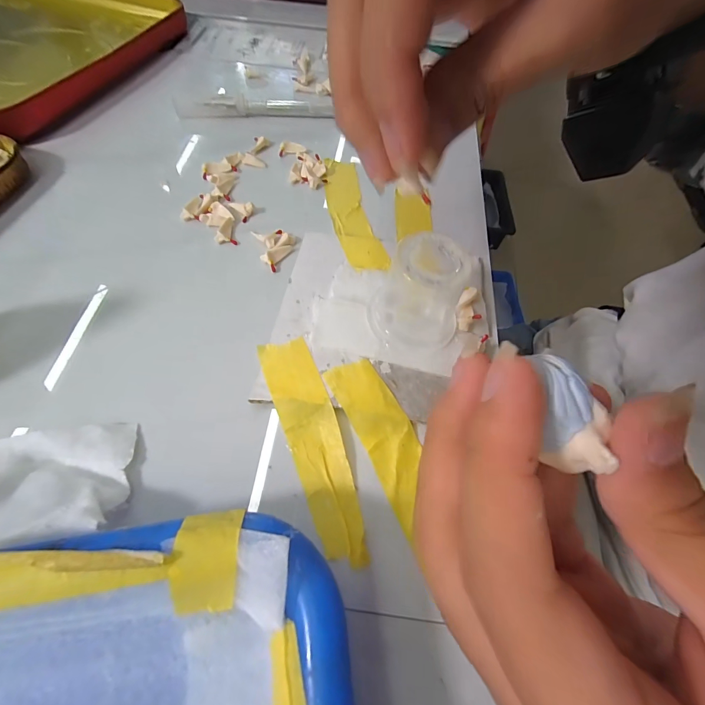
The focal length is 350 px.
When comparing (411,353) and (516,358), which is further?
(411,353)

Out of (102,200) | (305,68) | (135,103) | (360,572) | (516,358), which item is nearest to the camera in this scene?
(516,358)

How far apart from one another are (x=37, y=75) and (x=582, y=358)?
55.7 cm

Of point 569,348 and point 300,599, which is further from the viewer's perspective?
point 569,348

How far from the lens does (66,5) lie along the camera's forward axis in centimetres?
29.8

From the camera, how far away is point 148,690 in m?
0.091

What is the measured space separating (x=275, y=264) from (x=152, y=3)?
0.978 ft

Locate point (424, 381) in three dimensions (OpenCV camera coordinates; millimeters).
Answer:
(29, 12, 139)

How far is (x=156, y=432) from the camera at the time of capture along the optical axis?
127mm

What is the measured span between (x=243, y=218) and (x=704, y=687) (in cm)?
21.5

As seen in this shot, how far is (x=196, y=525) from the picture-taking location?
8.8cm

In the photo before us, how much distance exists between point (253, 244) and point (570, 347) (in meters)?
0.279

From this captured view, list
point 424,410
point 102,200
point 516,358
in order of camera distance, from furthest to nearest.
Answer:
point 102,200 → point 424,410 → point 516,358

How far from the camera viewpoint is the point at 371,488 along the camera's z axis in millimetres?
122

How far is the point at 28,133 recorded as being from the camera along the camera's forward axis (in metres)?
0.200

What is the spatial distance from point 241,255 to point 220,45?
233 millimetres

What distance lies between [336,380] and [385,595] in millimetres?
72

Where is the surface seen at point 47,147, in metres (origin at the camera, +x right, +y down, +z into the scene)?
(-0.178, -0.119, 0.200)

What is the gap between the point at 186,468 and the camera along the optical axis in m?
0.122

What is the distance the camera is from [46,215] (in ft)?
0.585

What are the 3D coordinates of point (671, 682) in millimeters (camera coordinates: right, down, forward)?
(74, 76, 81)

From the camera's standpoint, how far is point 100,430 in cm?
12.1

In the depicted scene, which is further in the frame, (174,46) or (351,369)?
(174,46)
